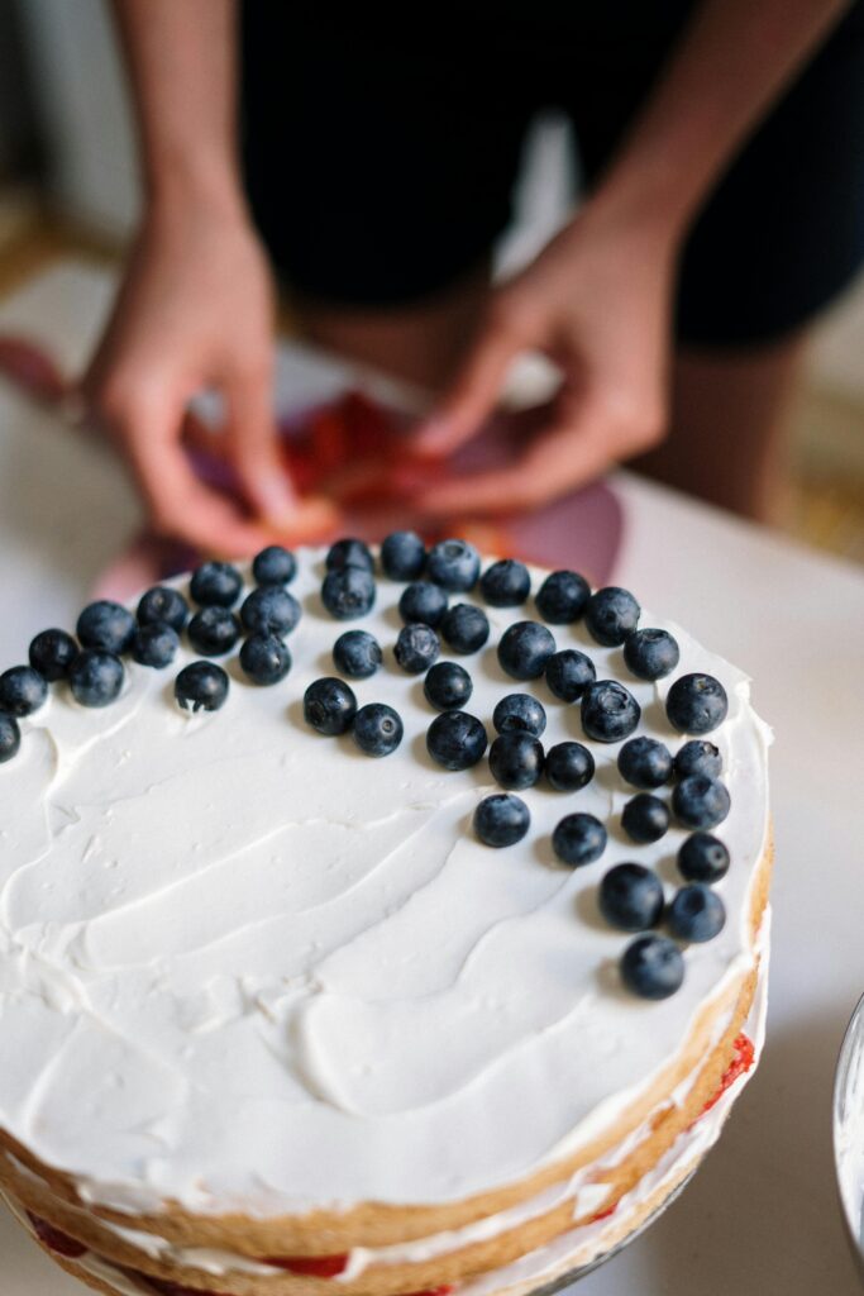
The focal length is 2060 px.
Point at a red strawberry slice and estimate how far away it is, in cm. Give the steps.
Position in the image: (310, 1263)
Edges: (262, 1262), (344, 1266)
Size in pixels = √((344 - 262)² + (1266 - 1262)²) = 82 px
True size ≈ 2.0 cm
Distance = focal length · true size / size in pixels = 2060 · 2.0 / 82 = 50.2 cm
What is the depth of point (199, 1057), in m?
0.509
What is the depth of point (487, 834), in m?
0.538
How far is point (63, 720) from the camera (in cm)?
57.4
